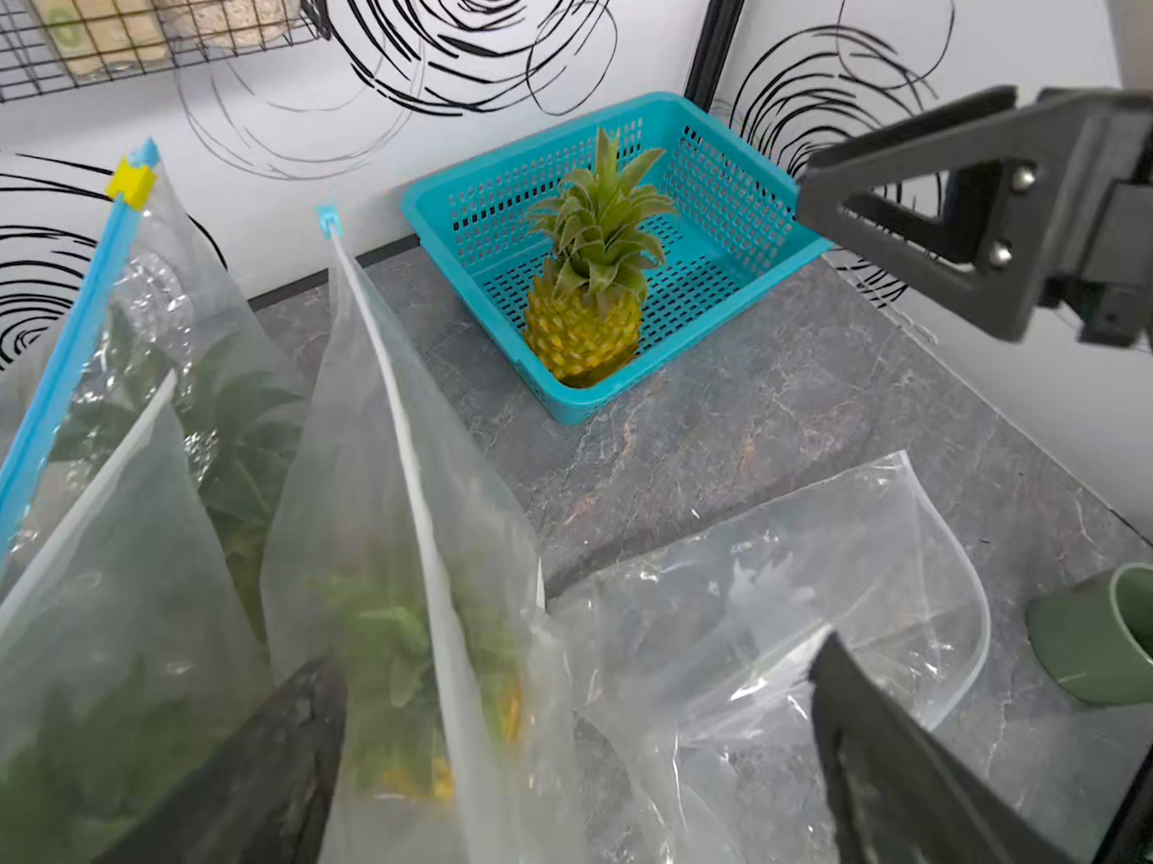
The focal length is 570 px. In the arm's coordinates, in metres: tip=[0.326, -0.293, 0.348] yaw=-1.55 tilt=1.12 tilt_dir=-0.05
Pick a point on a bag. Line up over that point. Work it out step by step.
Bag: pixel (699, 625)
Spot straight below the gripper: (504, 786)
Error right in the image ≈ 0.142 m
Error up in the image ≈ 0.094 m
Image right, in the arm's axes = (cos(yaw), sin(yaw)) = (cos(-1.55), sin(-1.55)) = (0.021, -1.000)
Image up, in the arm's axes = (-sin(yaw), cos(yaw)) = (1.000, 0.021)
Move = error right × image right + error up × image up = 0.142 × (0.021, -1.000) + 0.094 × (1.000, 0.021) = (0.097, -0.140) m
Target = tip + move = (0.326, -0.293) + (0.097, -0.140) = (0.423, -0.433) m
Distance to move = √(0.097² + (-0.140)²) = 0.170 m
Lined up before the move (within 0.02 m)? 0.170 ≥ 0.02, so no
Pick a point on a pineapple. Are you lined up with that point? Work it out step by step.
Pineapple: pixel (586, 297)
Spot straight below the gripper: (504, 786)
Error right in the image ≈ 0.039 m
Error up in the image ≈ 0.273 m
Image right, in the arm's axes = (cos(yaw), sin(yaw)) = (cos(-1.55), sin(-1.55)) = (0.021, -1.000)
Image up, in the arm's axes = (-sin(yaw), cos(yaw)) = (1.000, 0.021)
Move = error right × image right + error up × image up = 0.039 × (0.021, -1.000) + 0.273 × (1.000, 0.021) = (0.274, -0.033) m
Target = tip + move = (0.326, -0.293) + (0.274, -0.033) = (0.600, -0.326) m
Distance to move = √(0.274² + (-0.033)²) = 0.276 m
Lined up (within 0.02 m)? 0.276 ≥ 0.02, so no
